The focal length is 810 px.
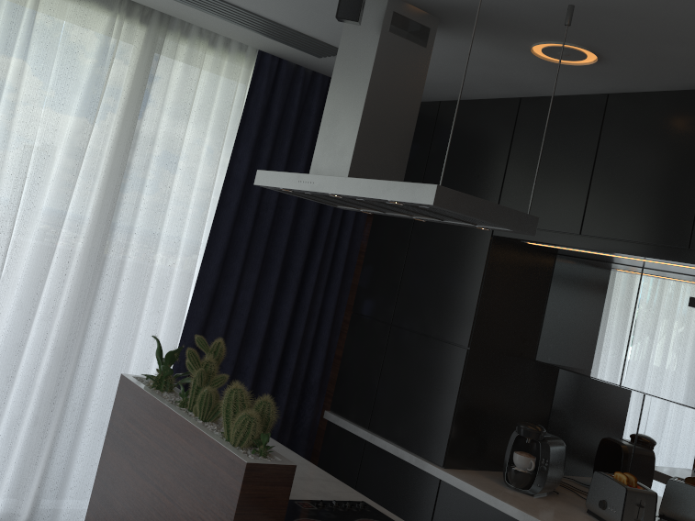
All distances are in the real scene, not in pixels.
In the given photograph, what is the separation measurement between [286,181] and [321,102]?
1533mm

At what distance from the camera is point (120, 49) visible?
378 centimetres

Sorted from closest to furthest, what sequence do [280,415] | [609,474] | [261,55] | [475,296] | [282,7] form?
[282,7]
[609,474]
[475,296]
[261,55]
[280,415]

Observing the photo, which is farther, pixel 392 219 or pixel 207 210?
pixel 392 219

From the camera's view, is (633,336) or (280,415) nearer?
(633,336)

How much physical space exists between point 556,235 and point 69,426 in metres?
2.42

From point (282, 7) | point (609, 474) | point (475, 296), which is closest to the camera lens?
point (282, 7)

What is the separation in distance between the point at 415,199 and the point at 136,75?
2.05 meters

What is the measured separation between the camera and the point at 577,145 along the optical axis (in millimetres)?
3564

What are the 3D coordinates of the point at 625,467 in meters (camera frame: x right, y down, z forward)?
(1.28, 0.95, 3.90)

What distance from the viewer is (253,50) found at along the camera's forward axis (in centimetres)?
413

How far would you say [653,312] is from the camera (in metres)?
3.69

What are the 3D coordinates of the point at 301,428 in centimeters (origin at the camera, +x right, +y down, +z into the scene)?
(-26, 93, 462)

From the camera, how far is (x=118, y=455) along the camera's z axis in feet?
10.1

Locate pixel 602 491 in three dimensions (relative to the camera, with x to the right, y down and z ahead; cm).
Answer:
(108, 97, 358)

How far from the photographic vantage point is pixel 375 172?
9.48ft

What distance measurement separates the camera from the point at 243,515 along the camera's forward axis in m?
2.41

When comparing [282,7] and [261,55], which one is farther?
[261,55]

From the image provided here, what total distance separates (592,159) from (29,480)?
2.90 meters

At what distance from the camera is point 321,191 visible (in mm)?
2756

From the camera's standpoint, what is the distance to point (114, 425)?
318 cm

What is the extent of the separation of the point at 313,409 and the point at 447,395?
97 cm

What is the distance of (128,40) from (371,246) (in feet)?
5.68
